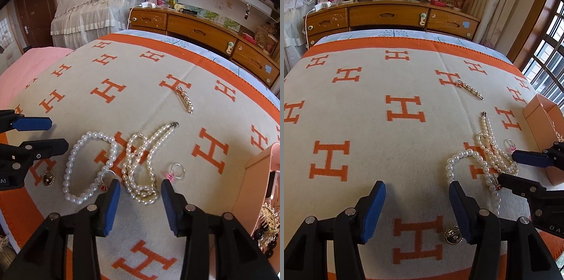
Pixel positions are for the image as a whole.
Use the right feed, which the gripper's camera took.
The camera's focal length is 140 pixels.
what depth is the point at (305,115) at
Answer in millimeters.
142 mm.
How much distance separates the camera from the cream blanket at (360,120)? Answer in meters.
0.154 m.
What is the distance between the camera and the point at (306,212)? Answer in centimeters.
9.1 cm.
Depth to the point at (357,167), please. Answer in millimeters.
127 mm.
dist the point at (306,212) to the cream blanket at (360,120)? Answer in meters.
0.120 m.
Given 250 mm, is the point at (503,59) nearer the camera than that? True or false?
False.
